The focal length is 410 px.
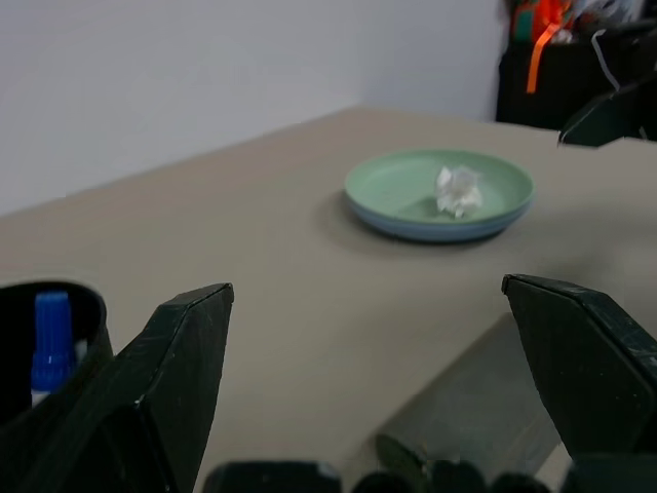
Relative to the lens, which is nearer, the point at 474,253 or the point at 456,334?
the point at 456,334

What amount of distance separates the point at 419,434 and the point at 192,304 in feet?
0.487

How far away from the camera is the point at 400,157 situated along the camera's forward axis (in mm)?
484

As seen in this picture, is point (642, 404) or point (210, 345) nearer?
point (642, 404)

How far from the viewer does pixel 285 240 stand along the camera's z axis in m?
0.374

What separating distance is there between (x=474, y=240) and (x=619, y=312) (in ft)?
0.929

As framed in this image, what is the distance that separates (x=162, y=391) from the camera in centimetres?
6.2

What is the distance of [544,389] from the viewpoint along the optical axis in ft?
0.276

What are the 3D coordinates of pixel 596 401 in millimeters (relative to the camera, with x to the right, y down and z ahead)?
(46, 26, 69)

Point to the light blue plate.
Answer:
[431, 231]

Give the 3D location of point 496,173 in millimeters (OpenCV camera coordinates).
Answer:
(176, -79, 423)

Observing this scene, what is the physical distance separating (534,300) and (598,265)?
255 millimetres

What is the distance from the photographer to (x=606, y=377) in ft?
0.220

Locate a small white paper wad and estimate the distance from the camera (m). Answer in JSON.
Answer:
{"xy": [457, 190], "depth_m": 0.400}

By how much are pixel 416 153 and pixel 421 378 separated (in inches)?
12.79

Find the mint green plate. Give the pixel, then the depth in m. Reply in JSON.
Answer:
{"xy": [411, 190], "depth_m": 0.431}

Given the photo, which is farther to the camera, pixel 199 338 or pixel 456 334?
pixel 456 334

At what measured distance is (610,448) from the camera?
66 mm

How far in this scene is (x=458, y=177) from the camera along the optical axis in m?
0.406

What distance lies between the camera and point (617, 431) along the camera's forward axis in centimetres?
6.5
